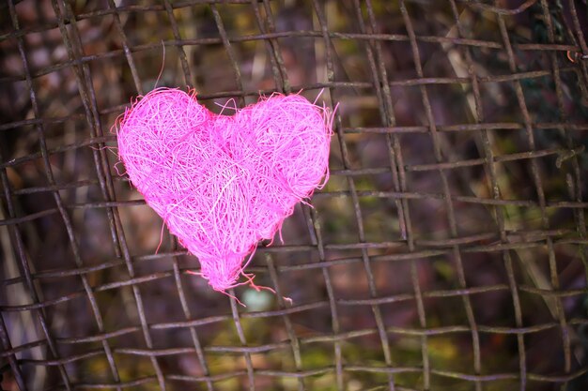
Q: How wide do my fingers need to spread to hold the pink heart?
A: My estimate is 8.5 cm.
